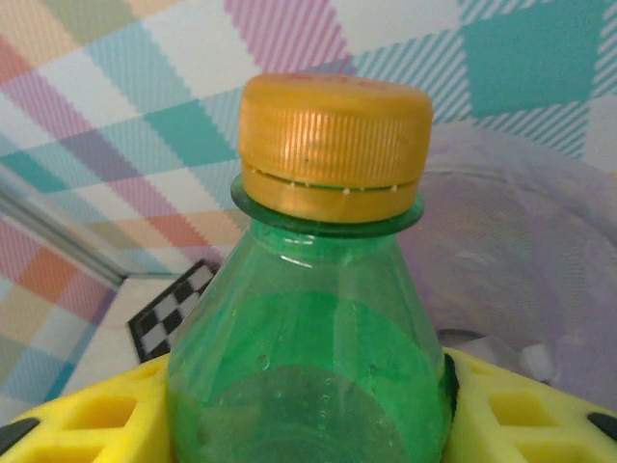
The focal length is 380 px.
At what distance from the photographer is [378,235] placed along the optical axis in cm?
6.8

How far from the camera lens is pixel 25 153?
574mm

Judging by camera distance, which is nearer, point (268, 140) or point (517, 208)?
point (268, 140)

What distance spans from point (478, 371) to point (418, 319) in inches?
0.74

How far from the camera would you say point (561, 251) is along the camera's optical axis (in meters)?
0.225

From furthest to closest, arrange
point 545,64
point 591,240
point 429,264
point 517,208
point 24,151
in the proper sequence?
1. point 24,151
2. point 429,264
3. point 545,64
4. point 517,208
5. point 591,240

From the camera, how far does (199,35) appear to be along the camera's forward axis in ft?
1.112

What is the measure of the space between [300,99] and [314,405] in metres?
0.051

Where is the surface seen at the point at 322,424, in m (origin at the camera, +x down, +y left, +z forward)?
(0.032, -0.003, 0.062)

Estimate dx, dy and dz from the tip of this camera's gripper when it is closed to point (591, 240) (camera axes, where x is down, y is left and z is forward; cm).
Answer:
(-3.1, -15.6, 11.3)

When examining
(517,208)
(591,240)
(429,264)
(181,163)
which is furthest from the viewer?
(181,163)

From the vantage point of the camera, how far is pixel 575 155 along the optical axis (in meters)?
0.343

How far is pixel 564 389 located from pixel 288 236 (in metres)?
0.252

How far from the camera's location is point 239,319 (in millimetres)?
67

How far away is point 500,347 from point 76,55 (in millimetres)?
539

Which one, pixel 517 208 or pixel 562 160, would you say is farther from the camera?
pixel 517 208

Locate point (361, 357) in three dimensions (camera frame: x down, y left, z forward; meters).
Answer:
(0.021, -0.010, 0.064)

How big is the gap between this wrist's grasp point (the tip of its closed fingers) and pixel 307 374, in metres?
0.032

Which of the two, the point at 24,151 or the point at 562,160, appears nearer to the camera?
the point at 562,160

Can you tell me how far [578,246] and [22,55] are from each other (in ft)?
1.785

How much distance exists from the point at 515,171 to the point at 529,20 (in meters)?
0.113

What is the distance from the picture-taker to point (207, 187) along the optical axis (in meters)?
0.528

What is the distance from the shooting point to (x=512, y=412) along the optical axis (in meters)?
0.070

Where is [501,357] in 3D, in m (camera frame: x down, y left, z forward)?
(0.126, -0.200, 0.380)

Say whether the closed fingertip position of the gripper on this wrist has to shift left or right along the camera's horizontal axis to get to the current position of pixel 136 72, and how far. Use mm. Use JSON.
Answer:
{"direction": "left", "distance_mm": 176}

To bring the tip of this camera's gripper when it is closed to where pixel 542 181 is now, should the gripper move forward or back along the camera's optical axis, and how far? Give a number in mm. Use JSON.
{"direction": "forward", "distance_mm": 142}

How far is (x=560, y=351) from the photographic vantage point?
9.80 inches
